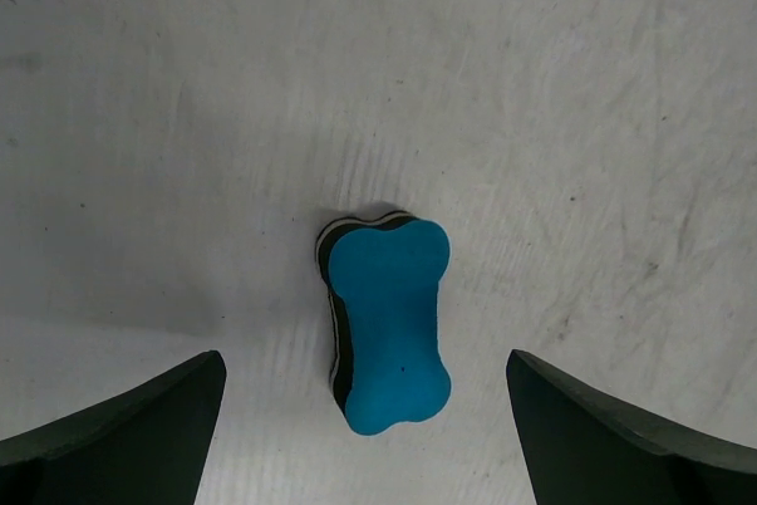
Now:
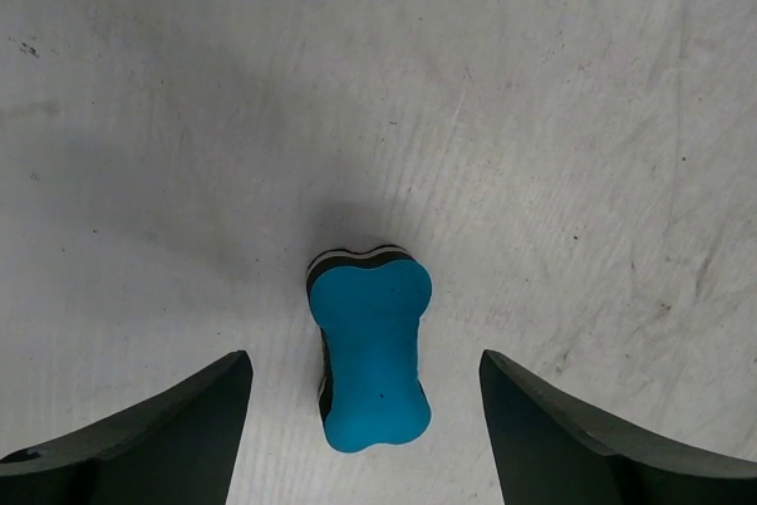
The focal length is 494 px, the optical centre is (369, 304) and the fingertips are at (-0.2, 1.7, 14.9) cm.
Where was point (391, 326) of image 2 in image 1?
[410, 292]
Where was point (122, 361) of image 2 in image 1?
[114, 355]
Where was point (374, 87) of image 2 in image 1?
[380, 43]
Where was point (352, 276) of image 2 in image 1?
[370, 239]
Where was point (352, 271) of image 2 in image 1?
[370, 234]
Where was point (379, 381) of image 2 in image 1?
[400, 352]
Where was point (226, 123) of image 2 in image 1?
[228, 81]
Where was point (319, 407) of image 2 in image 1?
[332, 391]
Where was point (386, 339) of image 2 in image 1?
[405, 307]
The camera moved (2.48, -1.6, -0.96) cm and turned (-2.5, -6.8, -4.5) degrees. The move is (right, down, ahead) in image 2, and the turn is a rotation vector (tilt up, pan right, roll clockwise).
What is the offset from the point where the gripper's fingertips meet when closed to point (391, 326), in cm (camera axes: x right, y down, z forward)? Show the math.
Same point in image 1: (410, 292)
Lens distortion: small
Without the rotation = (410, 292) rotated by (2.5, 6.8, 4.5) degrees = (472, 276)
Shift in x = 472 - 391 = 81 px
Pixels from centre = 472 - 369 = 103 px
Depth = (focal length * move right - pixels from centre * move ahead) / shift = (494 * 2.48 - 103 * (-0.96)) / 81 = (1225.12 - (-98.88)) / 81 = 1324 / 81 = 16.3 cm
Right of the camera = (x - centre x) * depth / focal length = (391 - 369) * 16.3 / 494 = 0.7 cm
Down from the camera = (y - centre y) * depth / focal length = (326 - 304) * 16.3 / 494 = 0.7 cm
Offset = (right, down, depth) - fingertips = (0.7, 0.7, 16.3) - (-0.2, 1.7, 14.9) = (0.9, -1.0, 1.4) cm
Between the fingers? no
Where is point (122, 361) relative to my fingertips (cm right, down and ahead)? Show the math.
Same point in image 1: (114, 355)
Lens distortion: small
Without the rotation = (114, 355) rotated by (2.5, 6.8, 4.5) degrees = (183, 314)
Shift in x = 183 - 122 = 61 px
Pixels from centre = 183 - 369 = -186 px
Depth = (focal length * move right - pixels from centre * move ahead) / shift = (494 * 2.48 - (-186) * (-0.96)) / 61 = (1225.12 - 178.56) / 61 = 1046.56 / 61 = 17.2 cm
Right of the camera = (x - centre x) * depth / focal length = (122 - 369) * 17.2 / 494 = -8.6 cm
Down from the camera = (y - centre y) * depth / focal length = (361 - 304) * 17.2 / 494 = 2.0 cm
Offset = (right, down, depth) - fingertips = (-8.6, 2.0, 17.2) - (-0.2, 1.7, 14.9) = (-8.4, 0.3, 2.3) cm
Between the fingers? no
